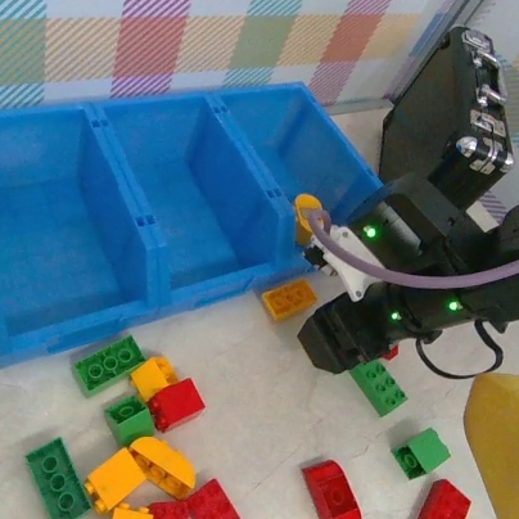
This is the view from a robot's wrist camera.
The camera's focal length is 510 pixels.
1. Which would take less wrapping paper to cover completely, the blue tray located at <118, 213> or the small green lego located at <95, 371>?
The small green lego.
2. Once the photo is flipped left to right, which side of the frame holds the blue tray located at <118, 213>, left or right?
Right.
